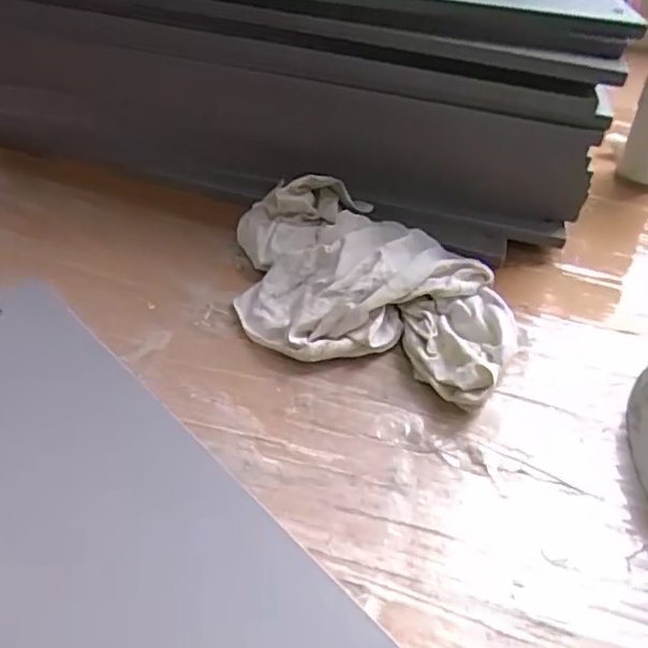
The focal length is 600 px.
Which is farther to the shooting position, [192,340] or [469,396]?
[192,340]

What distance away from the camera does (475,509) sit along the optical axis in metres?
0.355

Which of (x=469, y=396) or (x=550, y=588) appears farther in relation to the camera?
(x=469, y=396)

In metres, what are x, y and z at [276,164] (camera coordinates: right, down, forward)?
(-0.044, -0.147, 0.554)

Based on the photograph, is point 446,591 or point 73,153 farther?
point 73,153

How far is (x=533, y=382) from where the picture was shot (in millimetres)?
430

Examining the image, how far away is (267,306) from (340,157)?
166 mm

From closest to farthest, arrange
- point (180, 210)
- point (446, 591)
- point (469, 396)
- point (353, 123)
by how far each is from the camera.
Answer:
point (446, 591), point (469, 396), point (353, 123), point (180, 210)

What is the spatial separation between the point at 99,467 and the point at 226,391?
9.5 cm

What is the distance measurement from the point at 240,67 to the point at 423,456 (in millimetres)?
337

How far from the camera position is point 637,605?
1.041 ft

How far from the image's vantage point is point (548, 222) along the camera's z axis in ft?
1.790

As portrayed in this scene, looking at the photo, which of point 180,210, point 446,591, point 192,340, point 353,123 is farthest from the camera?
point 180,210

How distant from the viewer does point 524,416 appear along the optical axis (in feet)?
1.332

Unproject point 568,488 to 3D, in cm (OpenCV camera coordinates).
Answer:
(15.1, 10.2, 37.0)

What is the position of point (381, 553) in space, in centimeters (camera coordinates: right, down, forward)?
(3.1, 12.5, 32.8)

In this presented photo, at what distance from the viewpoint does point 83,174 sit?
1.863 feet

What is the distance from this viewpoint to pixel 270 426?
1.260 feet

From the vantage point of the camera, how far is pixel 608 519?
0.358 meters

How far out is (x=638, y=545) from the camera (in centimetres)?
34.8

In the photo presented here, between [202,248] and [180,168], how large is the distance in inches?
4.14

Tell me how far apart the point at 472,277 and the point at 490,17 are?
18.5cm

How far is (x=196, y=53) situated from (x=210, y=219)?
0.136m
